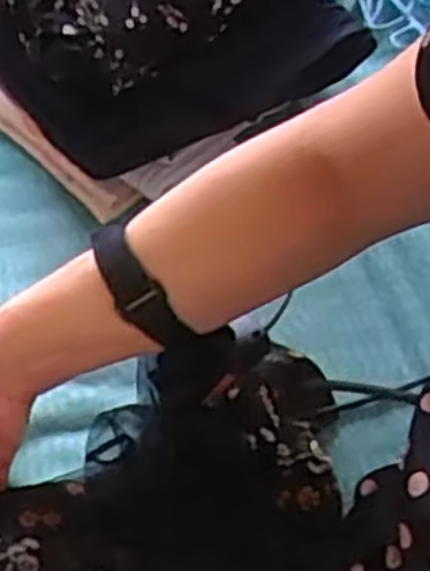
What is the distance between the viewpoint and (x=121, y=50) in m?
0.64

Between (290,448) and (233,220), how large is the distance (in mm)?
153

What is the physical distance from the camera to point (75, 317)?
1.668 feet

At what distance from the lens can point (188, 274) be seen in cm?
48.3

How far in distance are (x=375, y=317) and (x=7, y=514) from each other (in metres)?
0.28

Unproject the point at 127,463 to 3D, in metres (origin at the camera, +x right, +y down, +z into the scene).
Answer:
(-0.051, 0.104, 0.550)

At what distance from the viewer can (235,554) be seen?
54.8cm

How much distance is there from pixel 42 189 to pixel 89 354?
23.1 cm

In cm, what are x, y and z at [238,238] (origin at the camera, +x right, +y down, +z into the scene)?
(1.2, -2.4, 47.5)

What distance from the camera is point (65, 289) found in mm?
514

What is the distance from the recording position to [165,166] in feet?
2.27

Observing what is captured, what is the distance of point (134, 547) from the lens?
53.7 cm

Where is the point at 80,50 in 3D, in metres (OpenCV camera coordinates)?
(-0.092, -0.160, 0.631)

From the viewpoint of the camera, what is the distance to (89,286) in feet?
1.67

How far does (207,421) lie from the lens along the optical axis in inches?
21.96
